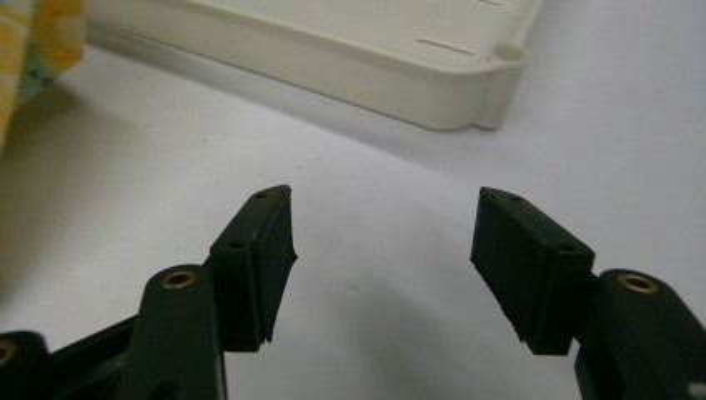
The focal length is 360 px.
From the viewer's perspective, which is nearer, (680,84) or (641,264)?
(641,264)

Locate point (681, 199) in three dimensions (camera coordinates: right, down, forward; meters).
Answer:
(0.136, 0.000, 0.148)

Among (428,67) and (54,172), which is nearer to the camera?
(428,67)

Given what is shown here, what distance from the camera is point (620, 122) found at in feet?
0.57

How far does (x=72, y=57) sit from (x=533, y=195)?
0.22 metres

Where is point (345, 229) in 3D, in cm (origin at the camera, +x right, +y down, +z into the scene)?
(-0.3, 1.2, 14.7)

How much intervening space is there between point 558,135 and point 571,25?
0.10 metres

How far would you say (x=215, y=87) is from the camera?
204 mm

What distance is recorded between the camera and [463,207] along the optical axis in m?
0.15

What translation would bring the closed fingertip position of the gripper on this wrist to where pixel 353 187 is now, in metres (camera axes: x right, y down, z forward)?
(-0.008, -0.012, 0.046)

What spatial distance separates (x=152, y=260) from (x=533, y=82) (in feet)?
0.67

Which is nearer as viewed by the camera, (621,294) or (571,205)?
(621,294)

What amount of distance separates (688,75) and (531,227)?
0.20 metres

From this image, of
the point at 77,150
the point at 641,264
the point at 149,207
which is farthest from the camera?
the point at 77,150

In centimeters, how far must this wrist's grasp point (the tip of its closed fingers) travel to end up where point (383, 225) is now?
3.5

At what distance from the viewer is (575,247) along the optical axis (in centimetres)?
7.0

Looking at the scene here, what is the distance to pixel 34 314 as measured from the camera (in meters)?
0.13

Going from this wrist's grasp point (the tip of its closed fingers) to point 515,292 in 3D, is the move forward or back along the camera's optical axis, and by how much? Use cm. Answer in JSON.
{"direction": "back", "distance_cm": 3.2}

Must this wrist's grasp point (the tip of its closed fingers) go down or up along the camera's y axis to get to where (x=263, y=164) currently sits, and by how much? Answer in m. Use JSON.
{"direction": "up", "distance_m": 0.023}

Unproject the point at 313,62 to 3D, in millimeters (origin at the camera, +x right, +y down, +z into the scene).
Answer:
(-19, -67, 178)

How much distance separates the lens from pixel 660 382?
0.154ft

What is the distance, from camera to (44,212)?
15.9 centimetres

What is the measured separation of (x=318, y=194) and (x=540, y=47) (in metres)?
0.16

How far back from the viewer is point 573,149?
0.17 meters

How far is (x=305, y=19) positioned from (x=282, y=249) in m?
0.20

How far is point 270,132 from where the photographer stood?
181 millimetres

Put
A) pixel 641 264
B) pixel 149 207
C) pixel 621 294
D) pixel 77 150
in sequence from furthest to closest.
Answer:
1. pixel 77 150
2. pixel 149 207
3. pixel 641 264
4. pixel 621 294
